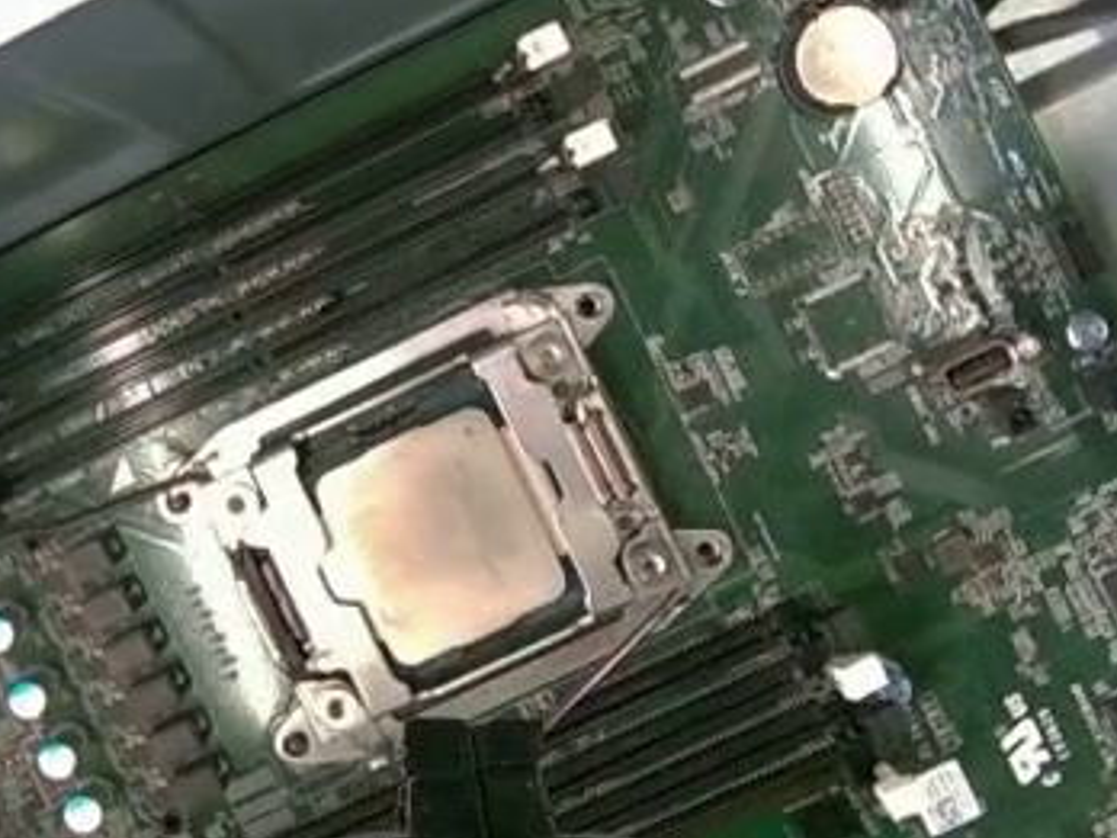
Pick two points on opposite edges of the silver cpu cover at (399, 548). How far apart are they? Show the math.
Actual size: about 8.3 cm
Opposite edges: (256, 615), (626, 444)
Apparent size = sqrt((626 - 256)^2 + (615 - 444)^2) = 408 px
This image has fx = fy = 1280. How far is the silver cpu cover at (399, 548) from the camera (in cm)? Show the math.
Depth = focal length * actual size / apparent size = 1280 * 8.3 / 408 = 26.0 cm
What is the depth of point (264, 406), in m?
0.262
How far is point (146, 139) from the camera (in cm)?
23.4
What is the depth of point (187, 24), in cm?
17.6
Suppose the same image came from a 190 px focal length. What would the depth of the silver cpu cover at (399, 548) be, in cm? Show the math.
Depth = focal length * actual size / apparent size = 190 * 8.3 / 408 = 3.9 cm
